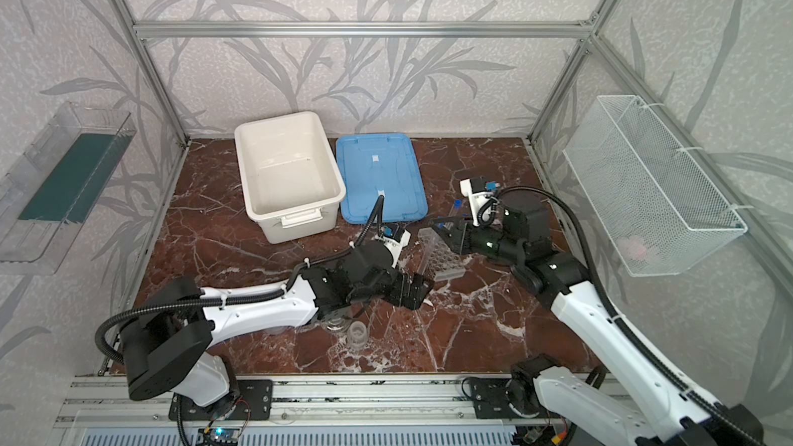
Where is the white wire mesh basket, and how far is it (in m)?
(659, 206), 0.645 m
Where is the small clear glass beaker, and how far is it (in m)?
(357, 340), 0.824 m
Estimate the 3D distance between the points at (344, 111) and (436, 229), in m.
0.58
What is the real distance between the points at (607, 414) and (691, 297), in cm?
39.1
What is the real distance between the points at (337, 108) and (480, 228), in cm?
66.0
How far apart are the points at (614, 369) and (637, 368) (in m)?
0.04
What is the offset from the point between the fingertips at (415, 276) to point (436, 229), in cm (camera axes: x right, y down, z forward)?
3.7, -10.4, -2.8
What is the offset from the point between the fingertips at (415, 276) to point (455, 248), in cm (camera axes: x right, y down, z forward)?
5.4, -8.3, -10.5
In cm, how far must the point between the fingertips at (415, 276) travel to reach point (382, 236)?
15.0
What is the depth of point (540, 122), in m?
1.21
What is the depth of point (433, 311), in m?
0.87
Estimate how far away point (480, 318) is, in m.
0.86
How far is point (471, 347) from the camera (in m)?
0.82
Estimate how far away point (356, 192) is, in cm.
108.2
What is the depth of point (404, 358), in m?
0.81
